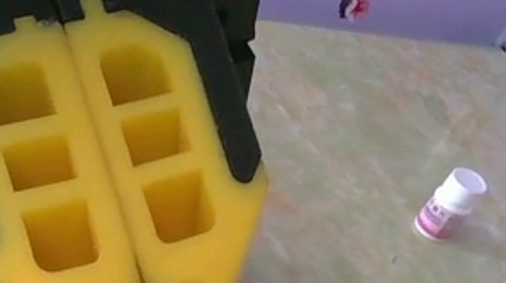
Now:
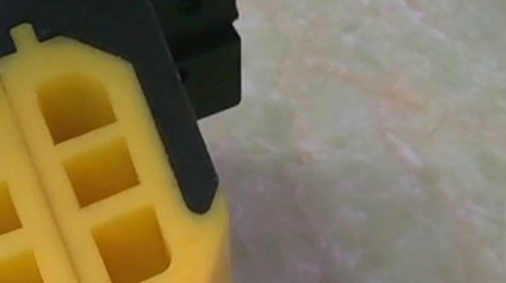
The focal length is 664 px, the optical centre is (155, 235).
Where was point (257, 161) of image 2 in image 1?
hidden
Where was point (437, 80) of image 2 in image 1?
[307, 188]
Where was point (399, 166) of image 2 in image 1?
[271, 259]
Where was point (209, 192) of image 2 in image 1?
moved
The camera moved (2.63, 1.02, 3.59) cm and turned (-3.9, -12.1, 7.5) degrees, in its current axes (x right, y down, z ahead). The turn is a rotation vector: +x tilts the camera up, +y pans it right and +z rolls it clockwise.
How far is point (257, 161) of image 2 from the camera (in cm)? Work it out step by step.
In image 1: hidden, so can't triangulate
Depth by eye ~ 37.7 cm
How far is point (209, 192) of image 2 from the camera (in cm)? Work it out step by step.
In image 1: it moved, so can't triangulate
Depth by eye ~ 9.9 cm
